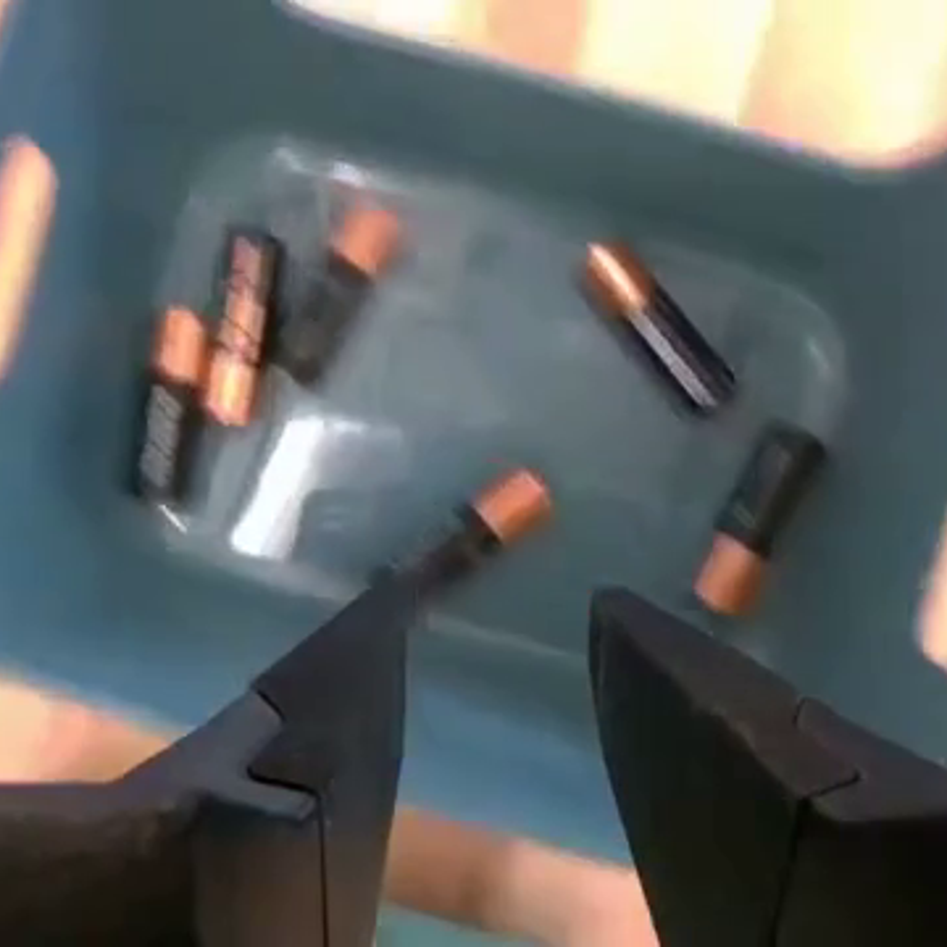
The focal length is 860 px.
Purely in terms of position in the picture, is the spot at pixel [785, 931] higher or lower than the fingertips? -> lower
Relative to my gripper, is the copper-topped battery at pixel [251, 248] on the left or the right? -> left
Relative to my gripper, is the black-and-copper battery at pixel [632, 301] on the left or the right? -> right
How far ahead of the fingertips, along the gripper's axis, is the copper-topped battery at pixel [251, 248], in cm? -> approximately 12.1 cm
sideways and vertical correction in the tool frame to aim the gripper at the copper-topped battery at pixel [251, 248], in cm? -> 5.4 cm left and 3.8 cm up
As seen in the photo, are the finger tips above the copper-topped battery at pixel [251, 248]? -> no
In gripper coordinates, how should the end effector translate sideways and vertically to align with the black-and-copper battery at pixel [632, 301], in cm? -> 4.1 cm right and 2.5 cm up
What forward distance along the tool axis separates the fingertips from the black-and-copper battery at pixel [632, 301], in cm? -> approximately 12.0 cm
